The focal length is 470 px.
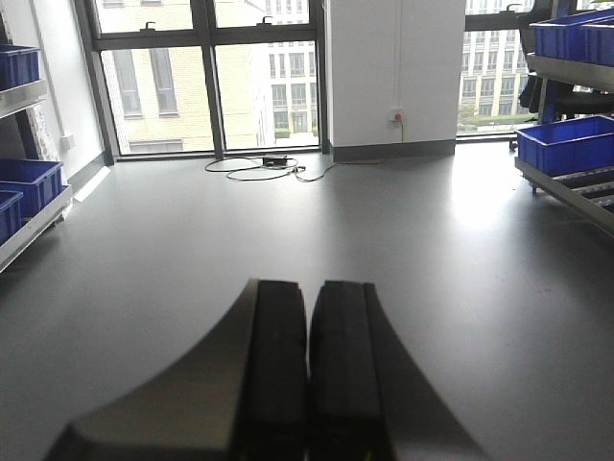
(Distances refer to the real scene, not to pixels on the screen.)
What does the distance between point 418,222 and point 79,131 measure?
2262mm

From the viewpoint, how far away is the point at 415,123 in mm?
3242

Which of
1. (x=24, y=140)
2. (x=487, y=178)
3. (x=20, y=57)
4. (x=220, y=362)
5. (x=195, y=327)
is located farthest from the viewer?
(x=487, y=178)

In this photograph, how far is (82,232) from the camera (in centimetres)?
243.4

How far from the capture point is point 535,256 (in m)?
1.949

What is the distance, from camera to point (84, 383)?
4.598ft

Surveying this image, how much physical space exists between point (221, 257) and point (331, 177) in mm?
1160

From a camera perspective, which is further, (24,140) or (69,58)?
(69,58)

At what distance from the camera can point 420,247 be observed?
6.854 feet

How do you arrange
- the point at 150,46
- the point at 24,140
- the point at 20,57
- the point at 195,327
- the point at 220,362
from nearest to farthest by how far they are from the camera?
the point at 220,362
the point at 195,327
the point at 20,57
the point at 24,140
the point at 150,46

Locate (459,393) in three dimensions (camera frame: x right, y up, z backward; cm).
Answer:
(43.9, -50.0, -129.7)

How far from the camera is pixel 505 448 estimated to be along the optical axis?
3.708 feet

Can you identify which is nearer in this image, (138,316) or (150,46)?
(138,316)

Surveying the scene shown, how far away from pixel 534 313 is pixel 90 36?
321.1cm

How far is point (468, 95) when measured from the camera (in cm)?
348.7

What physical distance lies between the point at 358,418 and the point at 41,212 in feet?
7.790

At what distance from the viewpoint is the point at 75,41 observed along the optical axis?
3206mm

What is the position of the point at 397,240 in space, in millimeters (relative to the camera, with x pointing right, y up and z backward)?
(458, -144, -2162)

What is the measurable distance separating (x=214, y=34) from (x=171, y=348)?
247.7 cm

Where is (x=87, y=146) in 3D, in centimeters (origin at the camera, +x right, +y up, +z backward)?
(-143.4, 42.9, -326.1)

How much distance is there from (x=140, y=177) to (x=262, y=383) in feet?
11.019

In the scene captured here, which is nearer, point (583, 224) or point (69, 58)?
point (583, 224)

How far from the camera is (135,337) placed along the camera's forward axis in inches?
63.28
